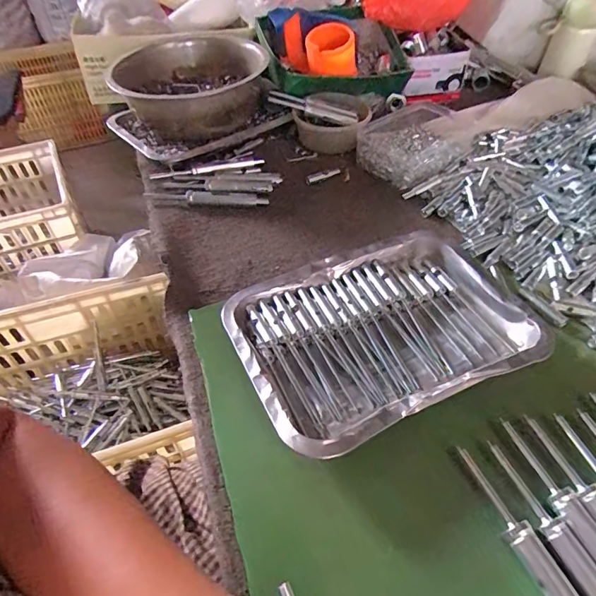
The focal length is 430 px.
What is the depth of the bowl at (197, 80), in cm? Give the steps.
Edges: (106, 82), (261, 82)
Real size ≈ 23.0 cm
Size in the image = 261 − 106 = 155 px
Distance from the camera = focal length × real size ÷ size in the image = 430 × 23.0 ÷ 155 = 63.8 cm
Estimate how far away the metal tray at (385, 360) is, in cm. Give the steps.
Edges: (279, 438), (532, 317)
Real size ≈ 25.6 cm
Size in the image = √((532 − 279)² + (438 − 317)²) = 280 px
Distance from the camera = focal length × real size ÷ size in the image = 430 × 25.6 ÷ 280 = 39.3 cm
